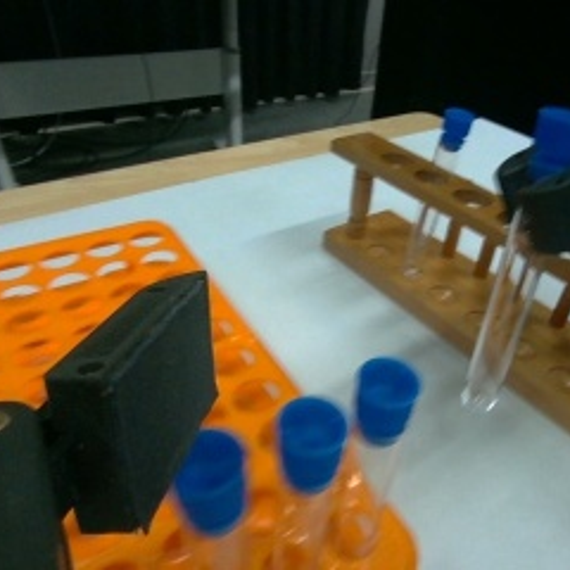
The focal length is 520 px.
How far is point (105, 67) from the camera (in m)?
1.55
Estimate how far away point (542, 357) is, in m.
0.29
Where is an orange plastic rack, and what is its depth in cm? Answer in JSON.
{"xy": [10, 302], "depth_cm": 24.2}
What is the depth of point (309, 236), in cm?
40.2
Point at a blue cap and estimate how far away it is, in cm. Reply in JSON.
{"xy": [385, 376], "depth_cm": 13.0}
